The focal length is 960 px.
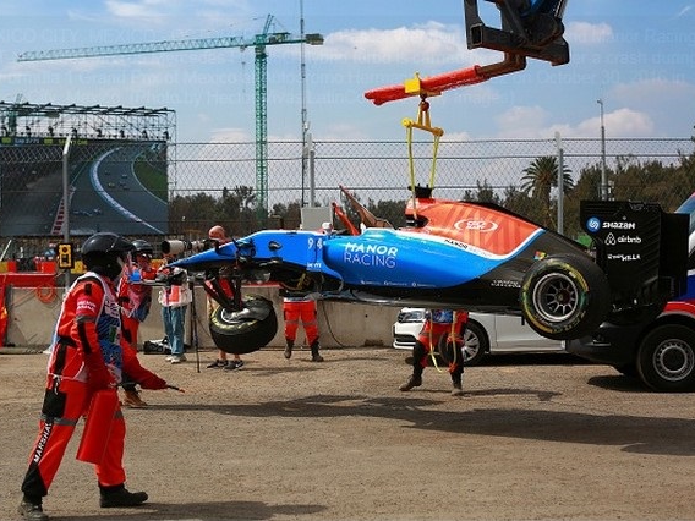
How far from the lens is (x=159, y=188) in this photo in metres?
19.7

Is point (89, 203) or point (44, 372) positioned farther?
point (89, 203)

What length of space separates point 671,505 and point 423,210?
4231mm

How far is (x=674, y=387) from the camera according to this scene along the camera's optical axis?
1163 cm

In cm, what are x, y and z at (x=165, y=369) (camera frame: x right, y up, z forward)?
(-273, -165, 1446)

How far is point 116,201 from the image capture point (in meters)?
28.5

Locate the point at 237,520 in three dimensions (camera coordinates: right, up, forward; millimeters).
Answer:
(-738, -1753, 6487)

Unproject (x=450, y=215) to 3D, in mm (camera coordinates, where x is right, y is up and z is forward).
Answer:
(1042, 450, 9725)

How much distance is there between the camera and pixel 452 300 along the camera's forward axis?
9498mm

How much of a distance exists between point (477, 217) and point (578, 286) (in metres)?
1.54

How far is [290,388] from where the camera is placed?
12.6m

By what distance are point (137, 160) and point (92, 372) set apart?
1440 cm

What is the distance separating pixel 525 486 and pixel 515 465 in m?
0.74

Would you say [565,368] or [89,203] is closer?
[565,368]

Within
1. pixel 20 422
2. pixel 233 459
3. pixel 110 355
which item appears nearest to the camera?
pixel 110 355

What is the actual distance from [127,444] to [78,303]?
280 centimetres

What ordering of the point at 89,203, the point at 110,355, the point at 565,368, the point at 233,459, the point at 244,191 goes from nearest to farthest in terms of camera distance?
1. the point at 110,355
2. the point at 233,459
3. the point at 565,368
4. the point at 244,191
5. the point at 89,203

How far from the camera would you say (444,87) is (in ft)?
32.7

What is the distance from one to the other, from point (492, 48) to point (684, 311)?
462cm

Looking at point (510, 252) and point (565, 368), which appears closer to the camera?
point (510, 252)

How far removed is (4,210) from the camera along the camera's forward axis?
90.6 feet

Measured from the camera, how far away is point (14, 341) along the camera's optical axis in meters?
17.5

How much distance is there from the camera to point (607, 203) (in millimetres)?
9024
